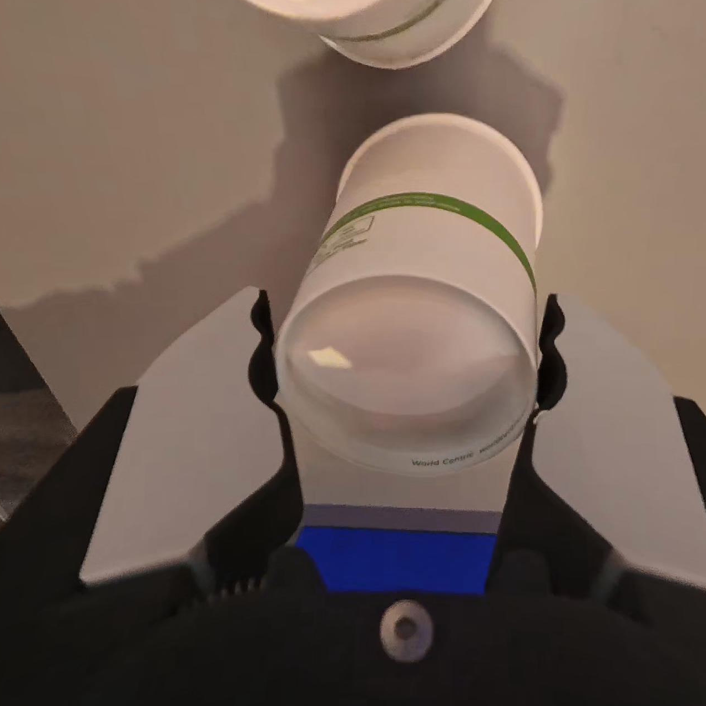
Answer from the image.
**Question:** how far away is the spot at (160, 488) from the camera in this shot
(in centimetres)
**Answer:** 7.4 cm.

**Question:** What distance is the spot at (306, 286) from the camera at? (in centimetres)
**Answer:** 10.6 cm.

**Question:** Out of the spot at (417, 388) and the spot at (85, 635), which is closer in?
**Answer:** The spot at (85, 635).

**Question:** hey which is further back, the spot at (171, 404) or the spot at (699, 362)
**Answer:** The spot at (699, 362).

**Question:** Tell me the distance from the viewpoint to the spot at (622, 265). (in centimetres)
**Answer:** 20.3 cm.

